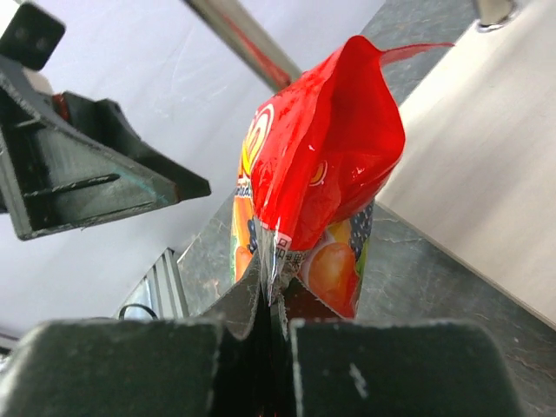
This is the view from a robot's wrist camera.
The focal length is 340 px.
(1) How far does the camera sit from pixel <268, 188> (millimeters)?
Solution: Estimated at 98 millimeters.
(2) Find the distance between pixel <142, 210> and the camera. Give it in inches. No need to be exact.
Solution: Estimated at 8 inches.
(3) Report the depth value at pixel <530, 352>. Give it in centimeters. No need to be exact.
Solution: I'd say 20 centimeters.
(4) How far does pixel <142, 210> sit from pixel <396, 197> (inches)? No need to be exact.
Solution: They're about 7 inches apart.
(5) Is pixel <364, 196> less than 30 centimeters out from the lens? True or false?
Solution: True.
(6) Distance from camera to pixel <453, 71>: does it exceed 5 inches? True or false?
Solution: True.
